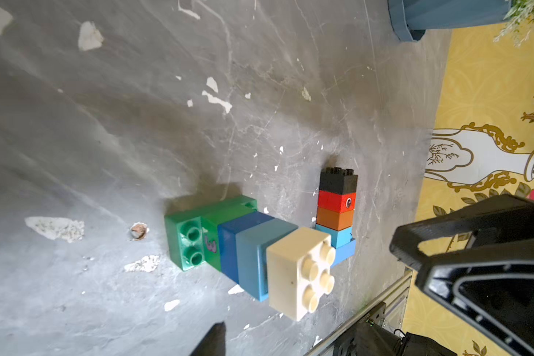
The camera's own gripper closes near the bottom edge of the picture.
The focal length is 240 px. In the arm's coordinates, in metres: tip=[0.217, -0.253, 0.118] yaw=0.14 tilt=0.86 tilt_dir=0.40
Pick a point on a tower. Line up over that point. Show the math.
Tower: at (254, 252)
Spot straight below the gripper: (179, 257)
Gap right in the image ≈ 0.014 m
Gap up in the image ≈ 0.016 m
Image right, in the arm's axes = (cos(yaw), sin(yaw)) = (cos(0.14), sin(0.14)) = (0.990, 0.140)
Image up, in the arm's axes = (-sin(yaw), cos(yaw)) = (-0.140, 0.990)
Move = gap right * image right + gap up * image up = 0.014 * (0.990, 0.140) + 0.016 * (-0.140, 0.990) = (0.012, 0.018) m
Target = tip + move = (0.217, -0.253) + (0.012, 0.018) = (0.229, -0.235) m
Distance to move = sqrt(0.012^2 + 0.018^2) = 0.022 m
Already lined up (within 0.02 m)? 0.022 >= 0.02, so no
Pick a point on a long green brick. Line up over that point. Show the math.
Long green brick: at (183, 238)
Spot straight below the gripper: (179, 257)
Gap right in the image ≈ 0.003 m
Gap up in the image ≈ 0.012 m
Image right, in the arm's axes = (cos(yaw), sin(yaw)) = (cos(0.14), sin(0.14)) = (0.990, 0.140)
Image up, in the arm's axes = (-sin(yaw), cos(yaw)) = (-0.140, 0.990)
Move = gap right * image right + gap up * image up = 0.003 * (0.990, 0.140) + 0.012 * (-0.140, 0.990) = (0.001, 0.012) m
Target = tip + move = (0.217, -0.253) + (0.001, 0.012) = (0.218, -0.241) m
Distance to move = sqrt(0.001^2 + 0.012^2) = 0.012 m
Already lined up (within 0.02 m)? 0.012 < 0.02, so yes
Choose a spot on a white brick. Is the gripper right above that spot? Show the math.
White brick: at (299, 271)
Spot straight below the gripper: (179, 257)
Gap right in the image ≈ 0.019 m
Gap up in the image ≈ 0.015 m, ignoring height (the point only appears below the landing spot because of the viewpoint)
Image right, in the arm's axes = (cos(yaw), sin(yaw)) = (cos(0.14), sin(0.14)) = (0.990, 0.140)
Image up, in the arm's axes = (-sin(yaw), cos(yaw)) = (-0.140, 0.990)
Move = gap right * image right + gap up * image up = 0.019 * (0.990, 0.140) + 0.015 * (-0.140, 0.990) = (0.017, 0.018) m
Target = tip + move = (0.217, -0.253) + (0.017, 0.018) = (0.234, -0.235) m
Distance to move = sqrt(0.017^2 + 0.018^2) = 0.025 m
Lined up (within 0.02 m)? 0.025 >= 0.02, so no
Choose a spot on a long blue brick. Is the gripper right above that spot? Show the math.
Long blue brick: at (345, 250)
Spot straight below the gripper: (179, 257)
Gap right in the image ≈ 0.186 m
Gap up in the image ≈ -0.058 m, ignoring height (the point only appears above the landing spot because of the viewpoint)
Image right, in the arm's axes = (cos(yaw), sin(yaw)) = (cos(0.14), sin(0.14)) = (0.990, 0.140)
Image up, in the arm's axes = (-sin(yaw), cos(yaw)) = (-0.140, 0.990)
Move = gap right * image right + gap up * image up = 0.186 * (0.990, 0.140) + (-0.058) * (-0.140, 0.990) = (0.192, -0.031) m
Target = tip + move = (0.217, -0.253) + (0.192, -0.031) = (0.409, -0.284) m
Distance to move = sqrt(0.192^2 + (-0.031)^2) = 0.194 m
Lined up (within 0.02 m)? 0.194 >= 0.02, so no
